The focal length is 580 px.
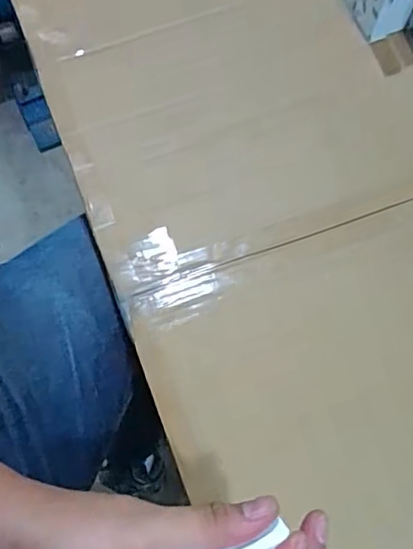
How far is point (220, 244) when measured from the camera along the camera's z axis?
0.524 meters

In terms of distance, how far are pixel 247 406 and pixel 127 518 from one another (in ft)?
1.280

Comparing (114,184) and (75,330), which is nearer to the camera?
(75,330)

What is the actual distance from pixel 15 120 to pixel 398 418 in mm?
1219

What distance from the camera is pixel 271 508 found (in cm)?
25.8

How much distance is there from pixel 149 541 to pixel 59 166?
4.195 ft

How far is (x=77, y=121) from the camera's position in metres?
0.571

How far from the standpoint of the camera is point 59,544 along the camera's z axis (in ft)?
0.782

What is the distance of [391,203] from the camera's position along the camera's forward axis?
537 mm

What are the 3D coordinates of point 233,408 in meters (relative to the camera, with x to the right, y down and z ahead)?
(0.030, 0.149, 0.627)

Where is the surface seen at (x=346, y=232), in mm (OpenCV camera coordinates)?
(124, -36, 525)

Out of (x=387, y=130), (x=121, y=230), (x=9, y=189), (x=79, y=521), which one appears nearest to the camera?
(x=79, y=521)

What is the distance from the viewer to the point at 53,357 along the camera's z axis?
462 mm

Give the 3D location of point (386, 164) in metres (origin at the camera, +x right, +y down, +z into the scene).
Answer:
(0.168, -0.101, 0.560)

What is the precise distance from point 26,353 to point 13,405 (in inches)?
1.77

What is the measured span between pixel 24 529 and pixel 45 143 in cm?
133.1

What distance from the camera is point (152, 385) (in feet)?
1.673

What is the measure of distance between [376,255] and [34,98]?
116.4 centimetres

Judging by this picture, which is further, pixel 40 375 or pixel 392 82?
pixel 392 82

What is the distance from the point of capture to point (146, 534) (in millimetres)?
241

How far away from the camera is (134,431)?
20.37 inches

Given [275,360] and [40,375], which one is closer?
[40,375]

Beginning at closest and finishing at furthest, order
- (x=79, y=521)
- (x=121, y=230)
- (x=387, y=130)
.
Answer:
(x=79, y=521) < (x=121, y=230) < (x=387, y=130)
